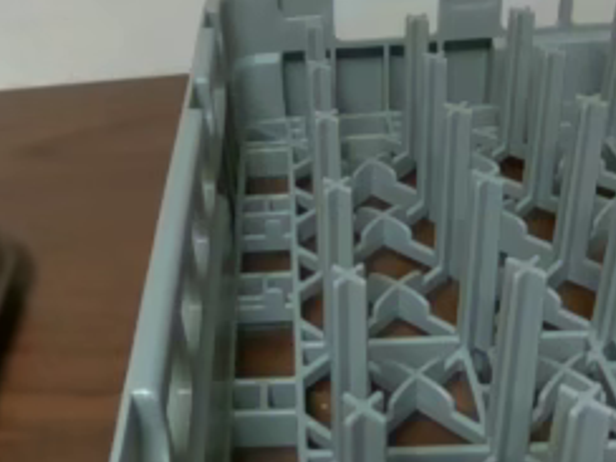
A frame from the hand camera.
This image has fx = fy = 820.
In this image, the depth of the spot at (117, 59) is roughly 59cm.
Looking at the spot at (172, 440) and the spot at (296, 268), the one further back is the spot at (296, 268).
When the spot at (438, 410) and the spot at (104, 203) are compared by camera distance, the farther is the spot at (104, 203).
